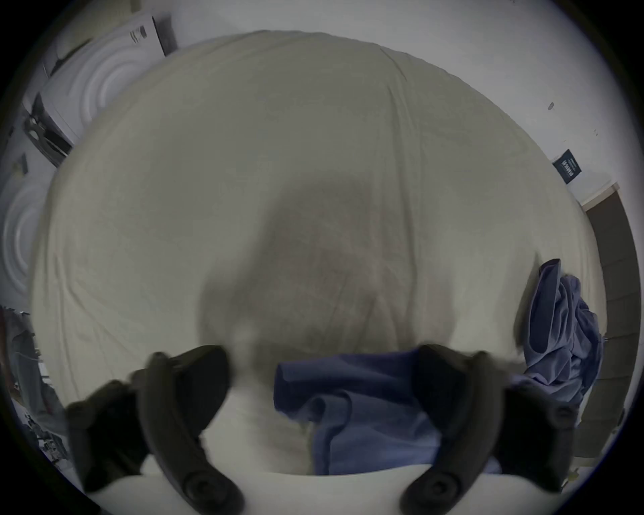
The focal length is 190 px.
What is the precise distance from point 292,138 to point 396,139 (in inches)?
2.57

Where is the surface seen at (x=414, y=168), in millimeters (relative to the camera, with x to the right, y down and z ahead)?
(55, -53, 96)

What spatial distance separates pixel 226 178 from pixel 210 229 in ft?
0.107

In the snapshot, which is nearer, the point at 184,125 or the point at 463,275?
the point at 463,275

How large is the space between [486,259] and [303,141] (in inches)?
5.28

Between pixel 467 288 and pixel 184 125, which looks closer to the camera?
pixel 467 288

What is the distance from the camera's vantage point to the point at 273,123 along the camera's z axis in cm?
10.4

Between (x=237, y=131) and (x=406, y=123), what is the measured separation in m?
0.116

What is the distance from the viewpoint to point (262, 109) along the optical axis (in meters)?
0.106

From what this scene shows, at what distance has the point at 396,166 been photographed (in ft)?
0.318

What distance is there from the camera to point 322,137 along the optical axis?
10.2 centimetres

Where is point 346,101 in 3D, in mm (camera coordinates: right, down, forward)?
(18, -113, 105)

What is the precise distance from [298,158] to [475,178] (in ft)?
0.392

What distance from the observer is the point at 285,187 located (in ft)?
0.320

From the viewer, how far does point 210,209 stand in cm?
9.6

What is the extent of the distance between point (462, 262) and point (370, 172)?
7.3 centimetres

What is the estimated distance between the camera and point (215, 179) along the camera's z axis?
0.324 ft

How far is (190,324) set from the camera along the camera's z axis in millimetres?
86

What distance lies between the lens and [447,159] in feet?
0.317

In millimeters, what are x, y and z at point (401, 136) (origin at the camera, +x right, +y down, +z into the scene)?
(51, -78, 99)
